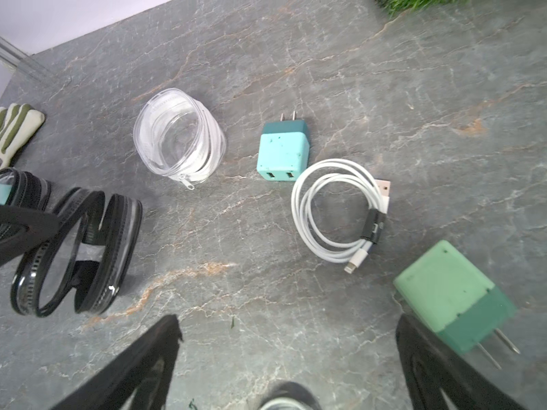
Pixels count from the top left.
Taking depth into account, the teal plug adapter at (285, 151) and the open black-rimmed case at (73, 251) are 17.5 centimeters apart.
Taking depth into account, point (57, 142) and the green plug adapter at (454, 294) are 52.5 centimeters apart.
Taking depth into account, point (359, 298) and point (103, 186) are 32.5 centimeters apart.
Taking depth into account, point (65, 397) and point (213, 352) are 15.9 centimeters apart.
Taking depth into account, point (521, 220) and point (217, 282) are 23.2 centimeters apart.
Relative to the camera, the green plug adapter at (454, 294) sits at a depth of 12.6 centimeters.
